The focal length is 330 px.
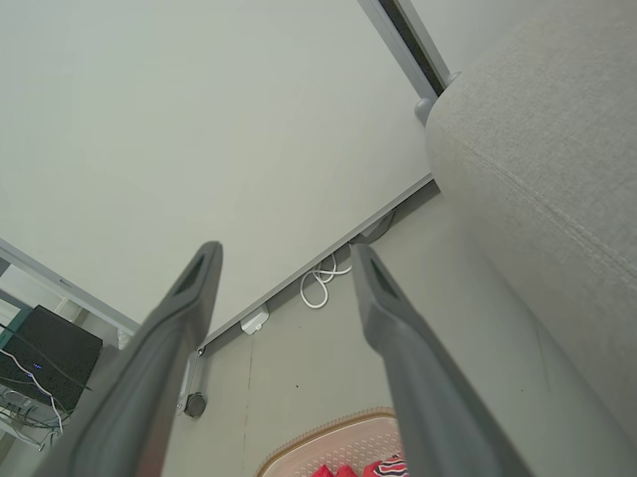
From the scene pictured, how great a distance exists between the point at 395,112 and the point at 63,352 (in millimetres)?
2223

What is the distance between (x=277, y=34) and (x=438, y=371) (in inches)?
26.53

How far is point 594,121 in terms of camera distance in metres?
0.23

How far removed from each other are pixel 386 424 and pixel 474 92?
1.368 feet

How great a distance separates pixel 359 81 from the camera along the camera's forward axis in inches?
26.00

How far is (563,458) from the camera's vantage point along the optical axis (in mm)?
400

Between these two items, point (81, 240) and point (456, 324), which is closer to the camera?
point (456, 324)

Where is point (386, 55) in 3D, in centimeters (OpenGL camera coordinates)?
(13.3, 36.0, -64.3)

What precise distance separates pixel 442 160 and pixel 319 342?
530mm

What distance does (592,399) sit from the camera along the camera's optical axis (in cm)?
42.1

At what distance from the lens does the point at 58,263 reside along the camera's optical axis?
0.77 meters

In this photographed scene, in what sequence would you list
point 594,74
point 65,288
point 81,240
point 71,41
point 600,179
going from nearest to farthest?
1. point 600,179
2. point 594,74
3. point 71,41
4. point 81,240
5. point 65,288

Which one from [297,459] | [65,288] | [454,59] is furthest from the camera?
[65,288]

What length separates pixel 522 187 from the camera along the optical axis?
27.0 cm

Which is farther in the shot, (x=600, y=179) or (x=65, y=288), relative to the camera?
(x=65, y=288)

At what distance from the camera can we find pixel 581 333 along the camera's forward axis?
239 millimetres

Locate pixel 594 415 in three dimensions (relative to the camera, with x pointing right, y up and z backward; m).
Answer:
(0.340, -0.218, -0.409)

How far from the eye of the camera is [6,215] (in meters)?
0.69

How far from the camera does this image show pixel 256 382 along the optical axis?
0.83 m

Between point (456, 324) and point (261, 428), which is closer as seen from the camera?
point (456, 324)

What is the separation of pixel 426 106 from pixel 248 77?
1.241 ft

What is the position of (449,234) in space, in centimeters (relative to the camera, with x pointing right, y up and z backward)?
(29.1, 0.9, -74.9)

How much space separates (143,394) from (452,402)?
5.8cm
